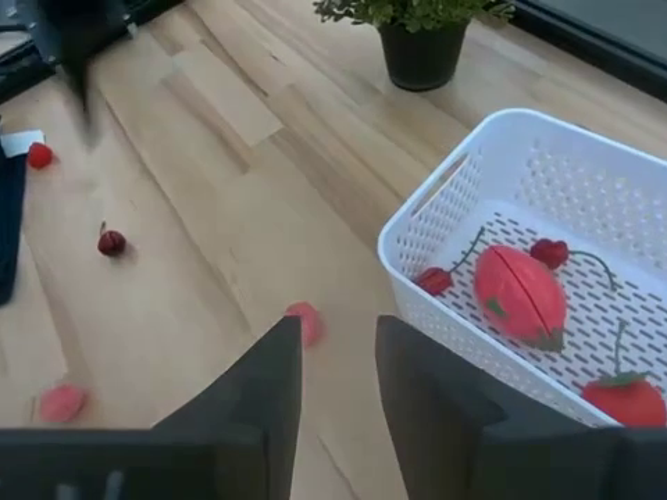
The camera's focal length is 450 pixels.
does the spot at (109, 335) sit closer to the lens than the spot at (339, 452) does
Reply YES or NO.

NO.

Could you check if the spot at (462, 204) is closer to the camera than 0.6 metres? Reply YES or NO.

YES.

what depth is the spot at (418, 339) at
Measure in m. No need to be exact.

0.09 metres.

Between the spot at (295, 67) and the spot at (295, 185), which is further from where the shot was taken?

The spot at (295, 67).

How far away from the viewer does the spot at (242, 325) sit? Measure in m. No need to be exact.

0.34 metres.

